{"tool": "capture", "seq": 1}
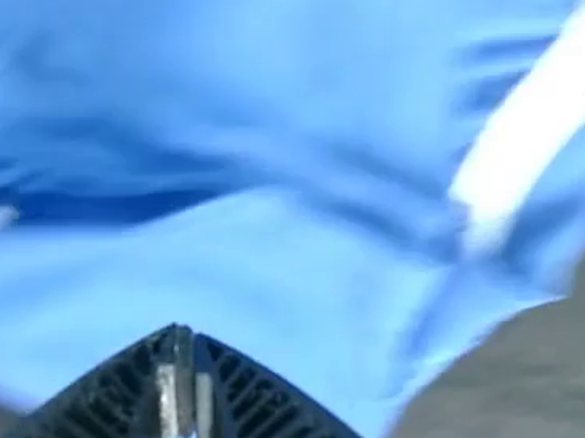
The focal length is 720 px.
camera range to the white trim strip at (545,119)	0.170 meters.
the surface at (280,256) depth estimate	0.179 meters.
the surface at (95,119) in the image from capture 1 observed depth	0.164 meters.
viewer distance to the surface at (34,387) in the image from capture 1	0.191 meters.
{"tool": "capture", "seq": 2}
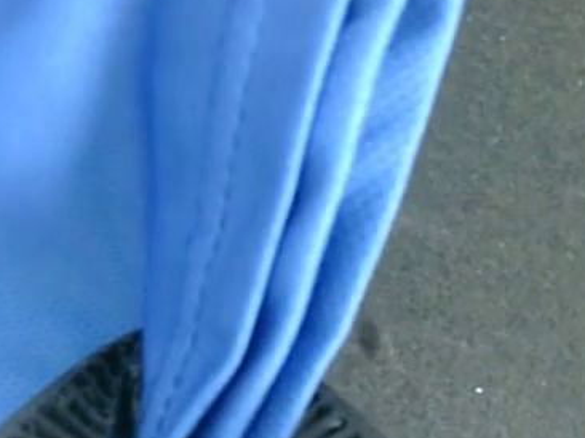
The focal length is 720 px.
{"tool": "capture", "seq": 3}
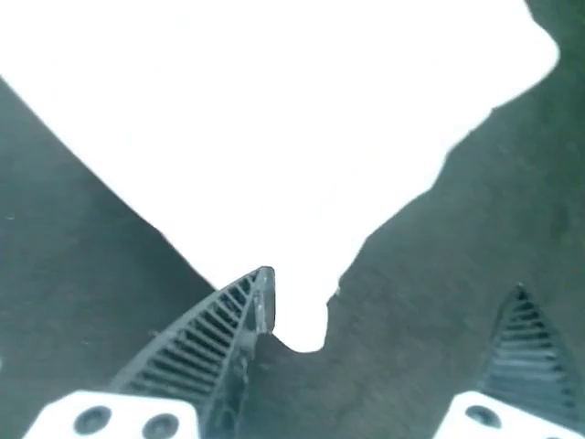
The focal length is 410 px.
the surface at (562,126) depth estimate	0.181 meters.
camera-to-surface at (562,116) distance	0.182 meters.
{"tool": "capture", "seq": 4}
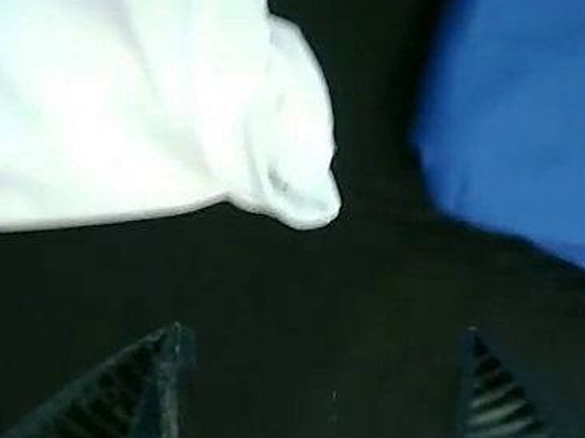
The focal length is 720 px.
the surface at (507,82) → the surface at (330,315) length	0.105 meters.
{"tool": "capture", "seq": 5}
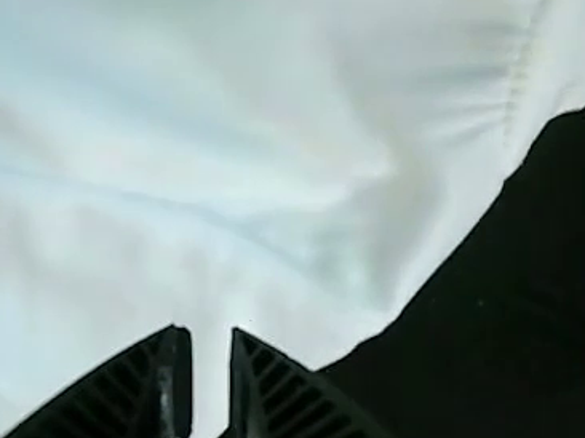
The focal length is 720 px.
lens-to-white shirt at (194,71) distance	0.184 meters.
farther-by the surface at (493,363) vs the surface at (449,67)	0.029 meters.
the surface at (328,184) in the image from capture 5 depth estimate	0.190 meters.
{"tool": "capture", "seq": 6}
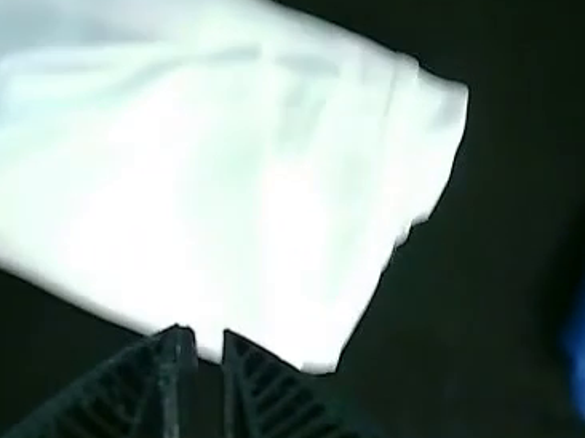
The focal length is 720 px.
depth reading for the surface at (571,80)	0.272 meters.
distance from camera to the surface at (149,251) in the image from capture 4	0.264 meters.
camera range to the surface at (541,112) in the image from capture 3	0.183 meters.
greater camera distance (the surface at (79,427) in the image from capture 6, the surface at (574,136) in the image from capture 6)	The surface at (574,136) in the image from capture 6.
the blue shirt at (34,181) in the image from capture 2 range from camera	0.128 meters.
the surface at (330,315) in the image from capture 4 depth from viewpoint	0.277 meters.
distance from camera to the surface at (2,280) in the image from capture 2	0.126 meters.
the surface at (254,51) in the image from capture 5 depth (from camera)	0.182 meters.
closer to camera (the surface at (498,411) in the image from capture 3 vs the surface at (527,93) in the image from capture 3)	The surface at (498,411) in the image from capture 3.
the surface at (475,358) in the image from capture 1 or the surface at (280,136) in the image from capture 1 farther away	The surface at (475,358) in the image from capture 1.
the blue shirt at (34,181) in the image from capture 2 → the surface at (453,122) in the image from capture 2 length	0.104 meters.
